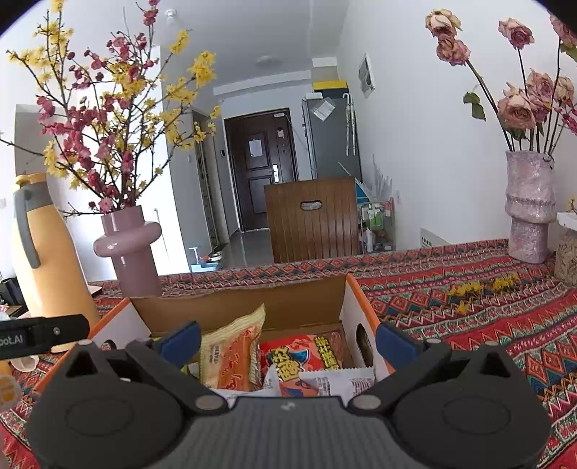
How far back from the lens is the point at (x=364, y=385)? About 0.18 m.
How far is the point at (x=237, y=113) from where the picture was taken? About 3.92 m.
Which of these is closer to the viewer: the point at (x=507, y=288) or the point at (x=298, y=120)? The point at (x=507, y=288).
Report the depth value at the point at (x=384, y=77). About 1.42 m.
Could you estimate how far the point at (x=98, y=131) is from the camera? About 0.32 m.
